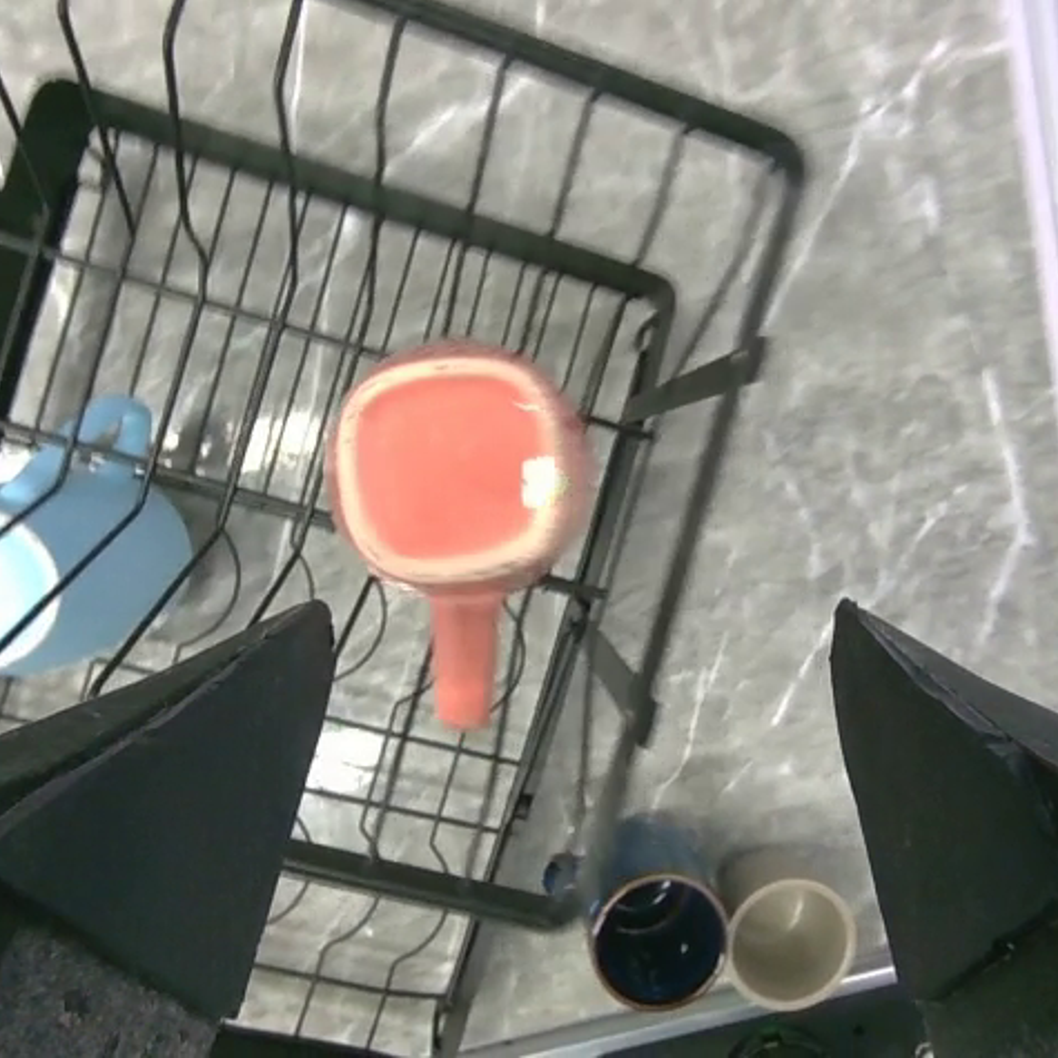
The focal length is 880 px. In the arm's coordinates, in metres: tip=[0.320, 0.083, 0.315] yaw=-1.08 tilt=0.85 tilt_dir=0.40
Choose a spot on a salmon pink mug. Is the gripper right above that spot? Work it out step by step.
Salmon pink mug: at (459, 455)
Going straight down, the gripper lands at: (540, 535)
Error right in the image ≈ -0.021 m
Error up in the image ≈ 0.031 m
Image right, in the arm's axes = (cos(yaw), sin(yaw)) = (cos(-1.08), sin(-1.08)) = (0.471, -0.882)
Image up, in the arm's axes = (-sin(yaw), cos(yaw)) = (0.882, 0.471)
Move = error right × image right + error up × image up = -0.021 × (0.471, -0.882) + 0.031 × (0.882, 0.471) = (0.017, 0.033) m
Target = tip + move = (0.320, 0.083) + (0.017, 0.033) = (0.337, 0.116) m
Distance to move = √(0.017² + 0.033²) = 0.037 m
Lined up (within 0.02 m)? 0.037 ≥ 0.02, so no
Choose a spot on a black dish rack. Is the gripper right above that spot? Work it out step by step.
Black dish rack: at (18, 277)
Going straight down, the gripper lands at: (540, 535)
Error right in the image ≈ -0.230 m
Error up in the image ≈ 0.116 m
Image right, in the arm's axes = (cos(yaw), sin(yaw)) = (cos(-1.08), sin(-1.08)) = (0.471, -0.882)
Image up, in the arm's axes = (-sin(yaw), cos(yaw)) = (0.882, 0.471)
Move = error right × image right + error up × image up = -0.230 × (0.471, -0.882) + 0.116 × (0.882, 0.471) = (-0.006, 0.257) m
Target = tip + move = (0.320, 0.083) + (-0.006, 0.257) = (0.314, 0.340) m
Distance to move = √((-0.006)² + 0.257²) = 0.257 m
Lined up (within 0.02 m)? 0.257 ≥ 0.02, so no
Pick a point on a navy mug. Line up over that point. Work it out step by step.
Navy mug: at (658, 918)
Going straight down, the gripper lands at: (540, 535)
Error right in the image ≈ 0.056 m
Error up in the image ≈ -0.184 m
Image right, in the arm's axes = (cos(yaw), sin(yaw)) = (cos(-1.08), sin(-1.08)) = (0.471, -0.882)
Image up, in the arm's axes = (-sin(yaw), cos(yaw)) = (0.882, 0.471)
Move = error right × image right + error up × image up = 0.056 × (0.471, -0.882) + (-0.184) × (0.882, 0.471) = (-0.136, -0.136) m
Target = tip + move = (0.320, 0.083) + (-0.136, -0.136) = (0.184, -0.053) m
Distance to move = √((-0.136)² + (-0.136)²) = 0.192 m
Already lined up (within 0.02 m)? 0.192 ≥ 0.02, so no
